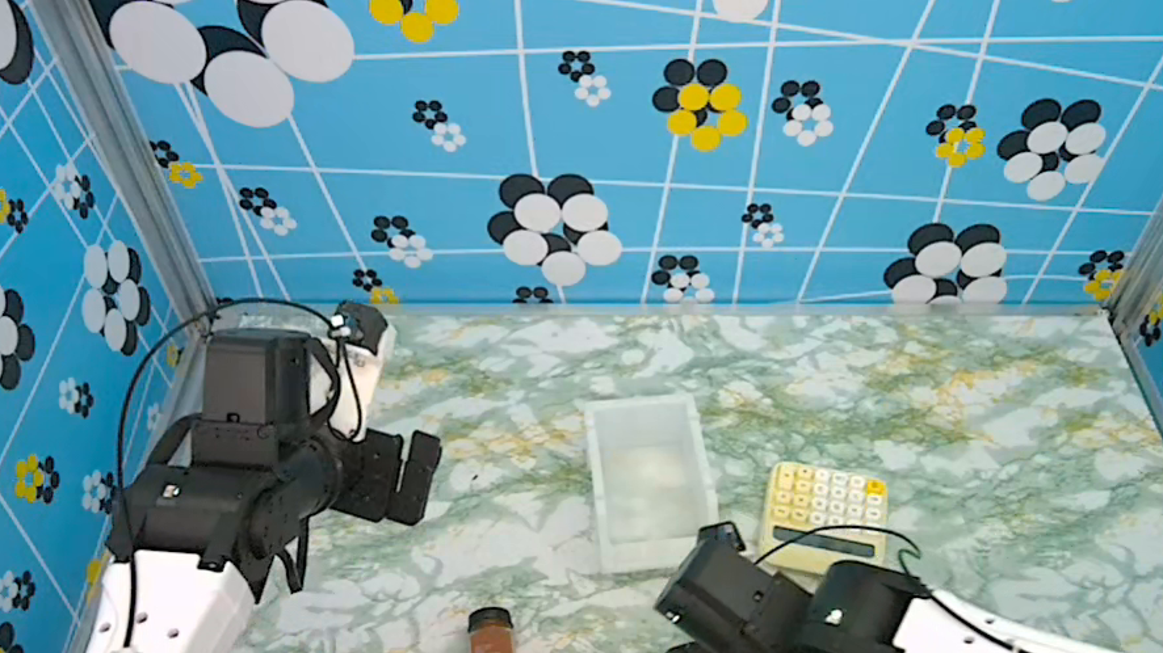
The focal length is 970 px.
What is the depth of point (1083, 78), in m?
1.009
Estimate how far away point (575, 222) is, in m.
1.172
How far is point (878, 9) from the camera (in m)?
0.964
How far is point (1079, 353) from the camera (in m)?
1.174
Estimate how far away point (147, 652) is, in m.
0.461
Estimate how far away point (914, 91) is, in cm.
103.2
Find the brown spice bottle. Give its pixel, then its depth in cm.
(494, 641), 91.0 cm
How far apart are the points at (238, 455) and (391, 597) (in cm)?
45.2
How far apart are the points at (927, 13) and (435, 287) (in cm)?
65.4
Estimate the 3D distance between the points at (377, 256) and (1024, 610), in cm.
83.8
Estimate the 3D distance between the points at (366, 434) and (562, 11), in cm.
51.6
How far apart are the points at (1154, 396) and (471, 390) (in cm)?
83.7
